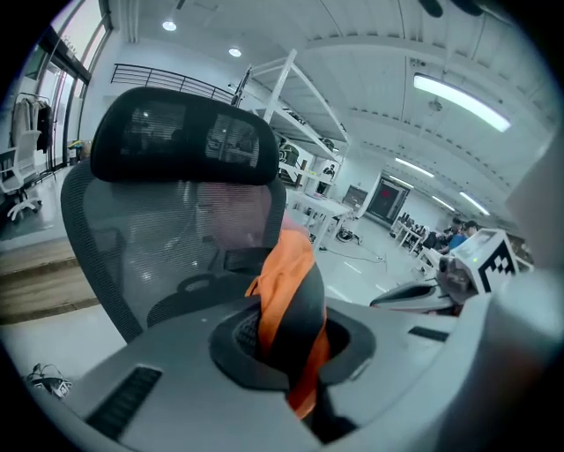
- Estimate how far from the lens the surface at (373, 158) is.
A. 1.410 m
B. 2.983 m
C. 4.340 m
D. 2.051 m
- C.
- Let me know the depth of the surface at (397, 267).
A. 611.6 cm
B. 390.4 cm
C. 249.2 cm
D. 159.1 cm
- C.
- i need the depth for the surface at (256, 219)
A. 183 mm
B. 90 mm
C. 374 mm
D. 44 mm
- C.
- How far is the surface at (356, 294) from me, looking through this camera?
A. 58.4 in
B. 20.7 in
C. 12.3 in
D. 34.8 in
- A.
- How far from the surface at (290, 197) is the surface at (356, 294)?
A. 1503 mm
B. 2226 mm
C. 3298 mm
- A.
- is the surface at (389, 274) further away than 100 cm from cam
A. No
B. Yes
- B.
